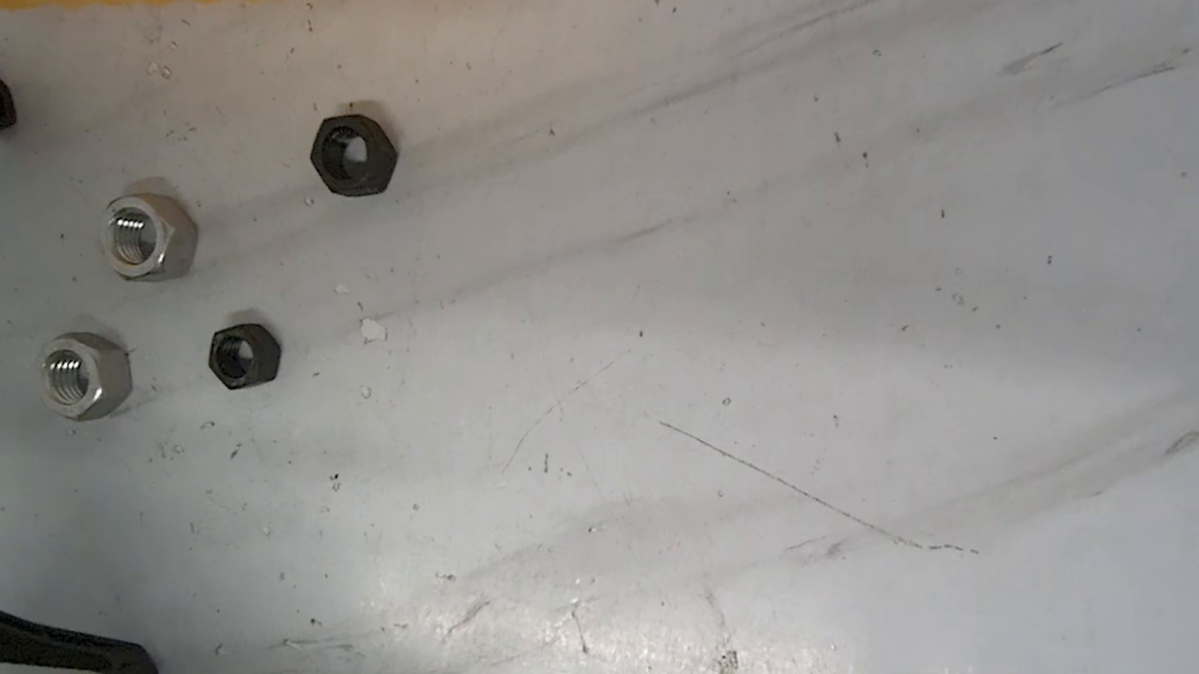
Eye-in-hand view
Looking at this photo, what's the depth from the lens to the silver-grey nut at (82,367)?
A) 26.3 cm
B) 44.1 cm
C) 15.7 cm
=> A
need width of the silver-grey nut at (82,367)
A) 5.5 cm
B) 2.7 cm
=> B
